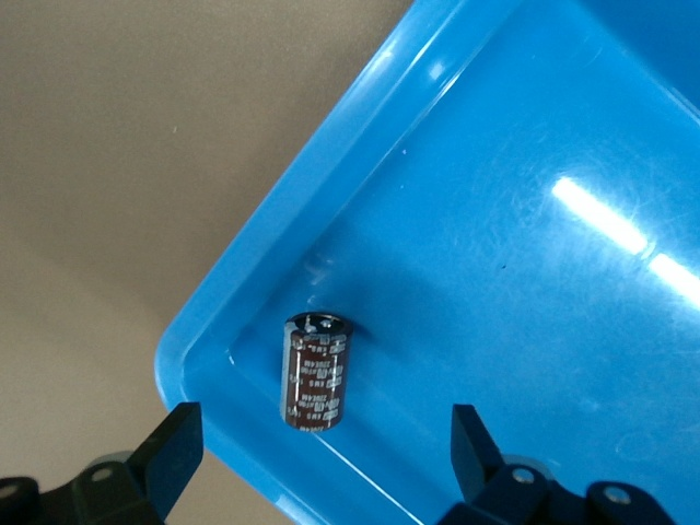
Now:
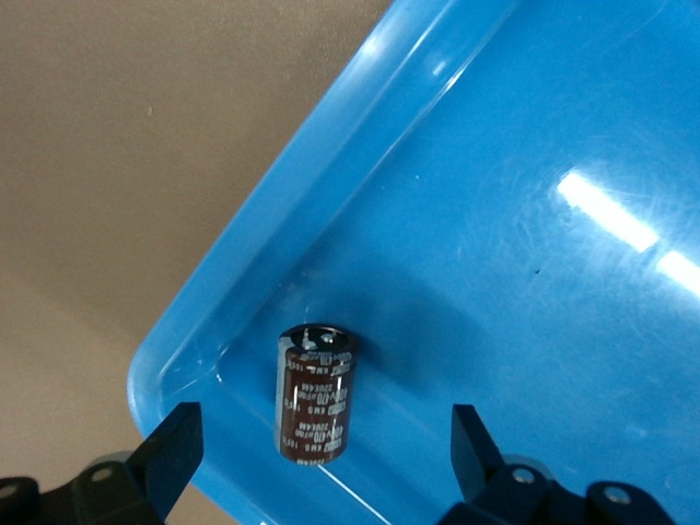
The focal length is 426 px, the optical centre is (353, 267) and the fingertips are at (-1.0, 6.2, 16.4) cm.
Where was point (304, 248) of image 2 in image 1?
[308, 246]
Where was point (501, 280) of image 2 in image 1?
[474, 274]
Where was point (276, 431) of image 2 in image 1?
[281, 402]
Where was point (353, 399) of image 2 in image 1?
[348, 374]
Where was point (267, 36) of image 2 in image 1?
[275, 68]
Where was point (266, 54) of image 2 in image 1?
[274, 82]
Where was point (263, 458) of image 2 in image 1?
[269, 427]
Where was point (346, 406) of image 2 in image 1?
[342, 380]
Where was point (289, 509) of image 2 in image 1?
[292, 471]
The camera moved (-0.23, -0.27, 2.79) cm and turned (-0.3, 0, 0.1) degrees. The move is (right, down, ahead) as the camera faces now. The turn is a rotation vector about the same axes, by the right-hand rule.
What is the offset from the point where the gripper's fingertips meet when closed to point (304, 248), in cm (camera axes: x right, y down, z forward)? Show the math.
In image 1: (308, 246)
Lens distortion: small
Without the rotation = (308, 246) rotated by (0.3, 0, -0.1) degrees = (308, 244)
Disparity in x = 308 - 304 = 4 px, too small to triangulate
Estimated depth ≈ 16.1 cm
Right of the camera = (x - centre x) · depth / focal length = (304 - 353) · 16.1 / 426 = -1.9 cm
Down from the camera = (y - centre y) · depth / focal length = (248 - 267) · 16.1 / 426 = -0.7 cm
From the fingertips = (right, down, depth) - fingertips = (-1.9, -0.7, 16.1) - (-1.0, 6.2, 16.4) = (-0.9, -6.9, -0.3) cm
Between the fingers? no
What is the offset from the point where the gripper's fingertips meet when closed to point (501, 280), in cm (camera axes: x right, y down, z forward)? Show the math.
In image 1: (474, 274)
Lens distortion: small
Without the rotation = (474, 274) rotated by (0.3, 0, -0.1) degrees = (474, 272)
Disparity in x = 474 - 501 = -27 px
Pixels from centre = 474 - 353 = 121 px
Depth = (focal length · move right - pixels from centre · move ahead) / disparity = (426 · (-0.23) - 121 · 2.79) / (-27) = (-97.98 - 337.59) / (-27) = -435.57 / (-27) = 16.1 cm
Right of the camera = (x - centre x) · depth / focal length = (501 - 353) · 16.1 / 426 = 5.6 cm
Down from the camera = (y - centre y) · depth / focal length = (280 - 267) · 16.1 / 426 = 0.5 cm
From the fingertips = (right, down, depth) - fingertips = (5.6, 0.5, 16.1) - (-1.0, 6.2, 16.4) = (6.6, -5.7, -0.3) cm
Between the fingers? no
